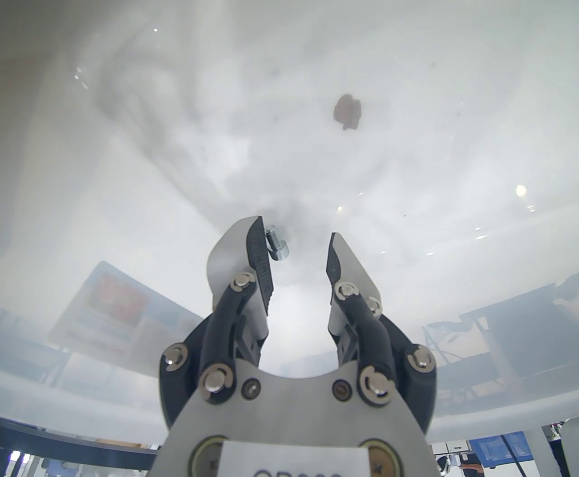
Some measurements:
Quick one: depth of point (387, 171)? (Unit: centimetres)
about 11.0 cm
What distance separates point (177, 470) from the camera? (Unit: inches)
about 1.8 in
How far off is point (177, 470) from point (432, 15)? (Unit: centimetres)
about 15.3 cm
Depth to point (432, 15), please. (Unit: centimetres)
about 6.7 cm
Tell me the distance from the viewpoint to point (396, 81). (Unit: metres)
about 0.082 m
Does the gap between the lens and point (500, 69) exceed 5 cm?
yes
